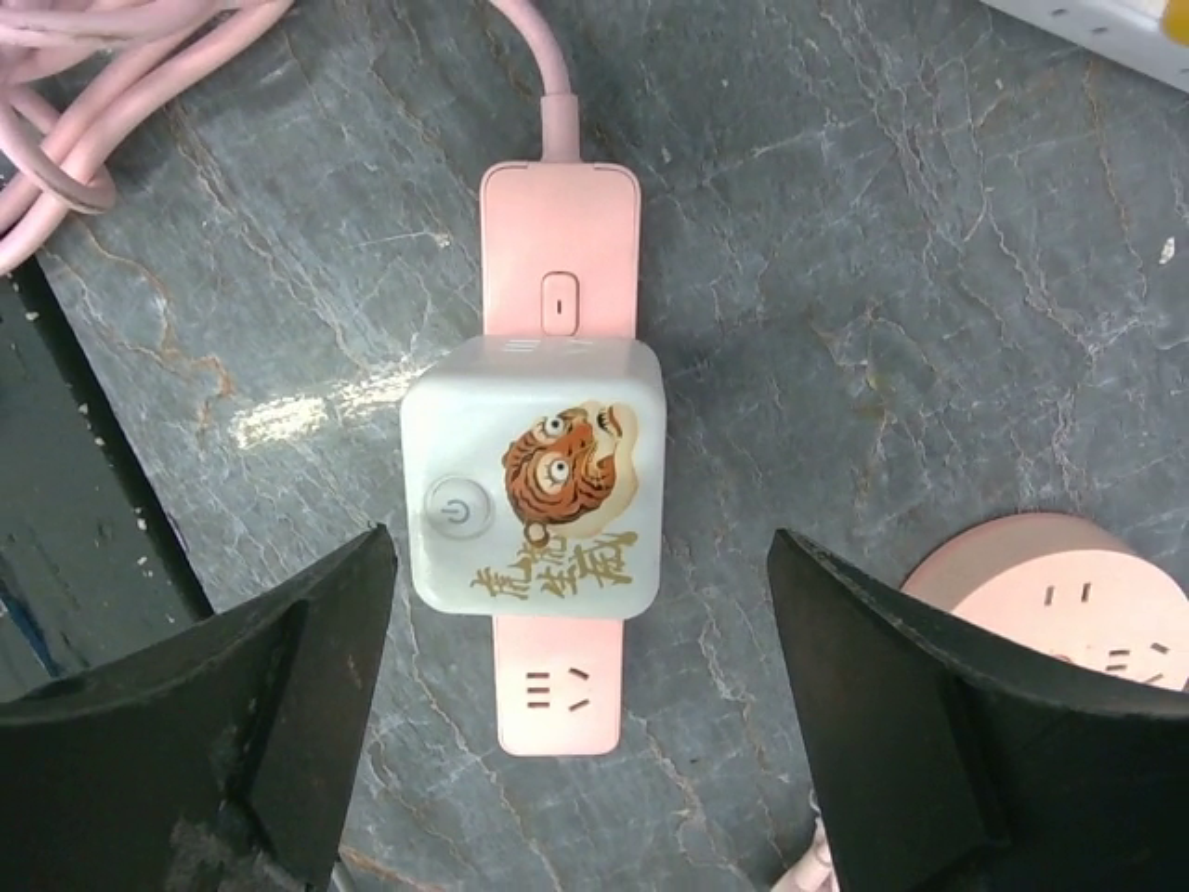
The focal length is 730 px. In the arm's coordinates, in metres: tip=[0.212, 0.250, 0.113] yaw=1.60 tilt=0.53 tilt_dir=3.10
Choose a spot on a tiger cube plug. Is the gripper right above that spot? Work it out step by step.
Tiger cube plug: at (530, 437)
Going straight down, the gripper lands at: (579, 526)
Error right in the picture ≈ -0.010 m
Error up in the picture ≈ 0.020 m
Picture right, in the arm's axes = (cos(yaw), sin(yaw)) = (cos(1.60), sin(1.60)) = (-0.029, 1.000)
Picture up, in the arm's axes = (-sin(yaw), cos(yaw)) = (-1.000, -0.029)
Move = error right · picture right + error up · picture up = -0.010 · (-0.029, 1.000) + 0.020 · (-1.000, -0.029) = (-0.020, -0.011) m
Goal = tip + move = (0.212, 0.250) + (-0.020, -0.011) = (0.192, 0.239) m
Length of the move = √((-0.020)² + (-0.011)²) = 0.023 m
Lined up (within 0.02 m)? 0.023 ≥ 0.02, so no
